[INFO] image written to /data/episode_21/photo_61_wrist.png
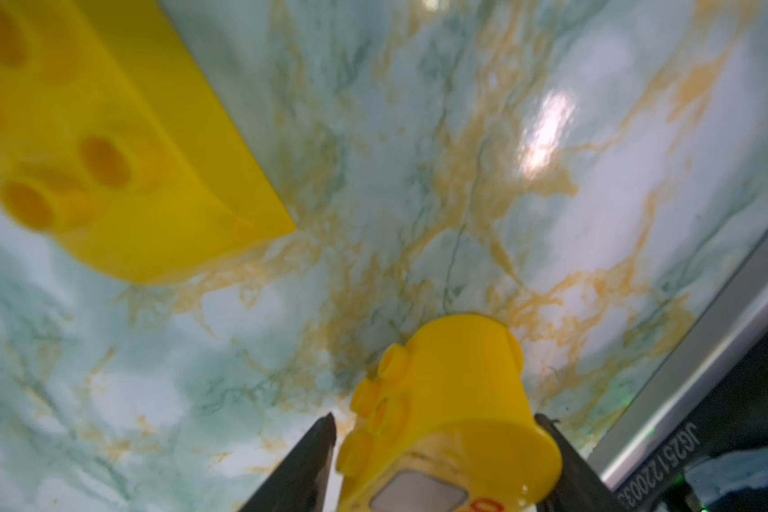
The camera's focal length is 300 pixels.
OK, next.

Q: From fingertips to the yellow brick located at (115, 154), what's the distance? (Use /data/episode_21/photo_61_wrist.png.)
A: 9.4 cm.
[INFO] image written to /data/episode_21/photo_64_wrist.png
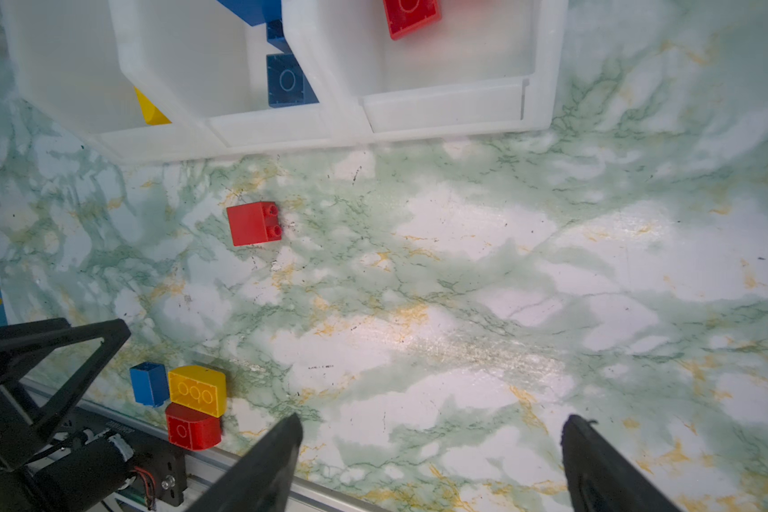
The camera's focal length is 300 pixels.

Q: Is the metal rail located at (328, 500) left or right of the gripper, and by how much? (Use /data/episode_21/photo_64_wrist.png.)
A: 9.3 cm left.
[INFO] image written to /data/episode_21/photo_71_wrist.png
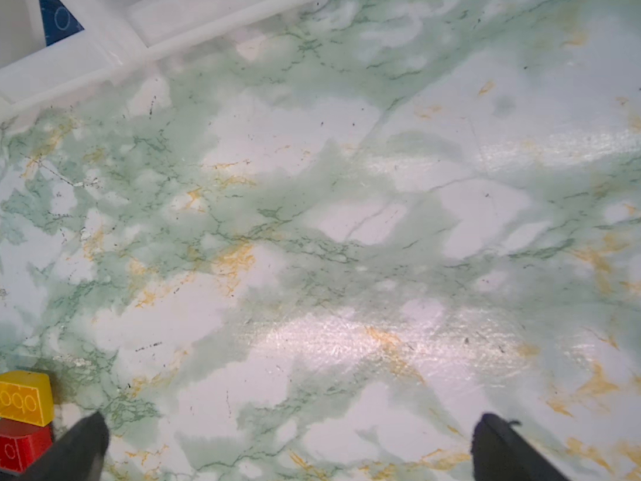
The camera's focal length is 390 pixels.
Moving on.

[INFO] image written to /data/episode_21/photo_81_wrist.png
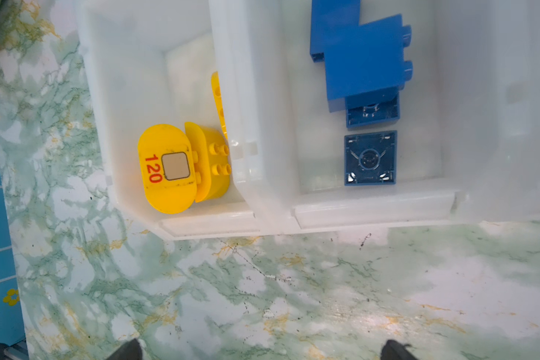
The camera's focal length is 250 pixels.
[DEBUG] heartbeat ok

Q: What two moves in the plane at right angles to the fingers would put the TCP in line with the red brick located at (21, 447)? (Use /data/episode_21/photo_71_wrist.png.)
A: 22.3 cm left; 23.0 cm down.
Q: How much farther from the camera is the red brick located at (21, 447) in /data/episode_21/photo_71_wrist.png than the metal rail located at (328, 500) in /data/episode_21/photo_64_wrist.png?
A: 4.7 cm.
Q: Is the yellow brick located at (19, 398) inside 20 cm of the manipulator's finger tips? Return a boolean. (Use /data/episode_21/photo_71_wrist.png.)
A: False
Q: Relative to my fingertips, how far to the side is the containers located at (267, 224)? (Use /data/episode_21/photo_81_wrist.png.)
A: 1.0 cm right.
